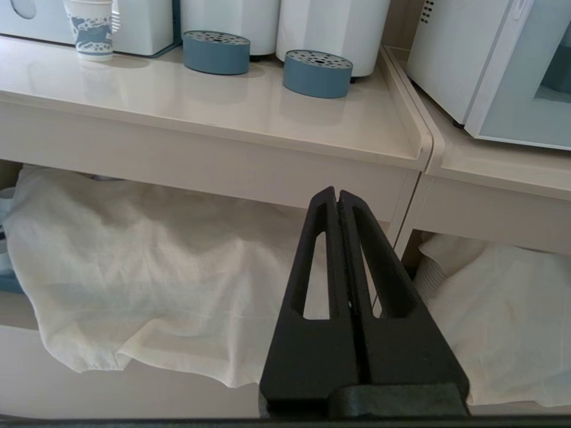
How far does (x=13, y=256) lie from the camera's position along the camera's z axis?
79.1 centimetres

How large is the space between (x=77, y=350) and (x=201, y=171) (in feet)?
1.658

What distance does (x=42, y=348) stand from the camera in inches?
32.18

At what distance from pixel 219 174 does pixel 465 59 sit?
412mm

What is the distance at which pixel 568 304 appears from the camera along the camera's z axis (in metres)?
0.707

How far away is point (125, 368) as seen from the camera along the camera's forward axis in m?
0.808

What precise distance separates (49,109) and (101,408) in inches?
28.85

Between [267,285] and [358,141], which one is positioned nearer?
[358,141]

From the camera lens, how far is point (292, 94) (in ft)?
2.107

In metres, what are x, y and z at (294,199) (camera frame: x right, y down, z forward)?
(0.014, -0.021, 0.541)

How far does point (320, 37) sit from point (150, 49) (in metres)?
0.302

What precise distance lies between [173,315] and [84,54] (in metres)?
0.499

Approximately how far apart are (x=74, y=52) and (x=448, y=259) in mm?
774

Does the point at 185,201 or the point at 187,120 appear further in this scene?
the point at 185,201

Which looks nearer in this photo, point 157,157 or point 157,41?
point 157,157

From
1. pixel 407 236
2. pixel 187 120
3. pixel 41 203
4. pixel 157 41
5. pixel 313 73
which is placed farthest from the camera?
pixel 41 203

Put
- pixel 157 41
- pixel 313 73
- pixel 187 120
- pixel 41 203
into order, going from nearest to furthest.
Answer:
pixel 187 120 → pixel 313 73 → pixel 157 41 → pixel 41 203

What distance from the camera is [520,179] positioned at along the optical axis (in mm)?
484

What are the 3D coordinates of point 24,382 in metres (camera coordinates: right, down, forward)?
(-0.587, 0.381, 0.900)

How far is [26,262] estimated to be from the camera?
2.599 feet

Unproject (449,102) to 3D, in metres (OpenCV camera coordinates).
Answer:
(0.269, -0.183, 0.627)

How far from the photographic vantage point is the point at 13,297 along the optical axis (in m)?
0.847

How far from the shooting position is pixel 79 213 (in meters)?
0.807
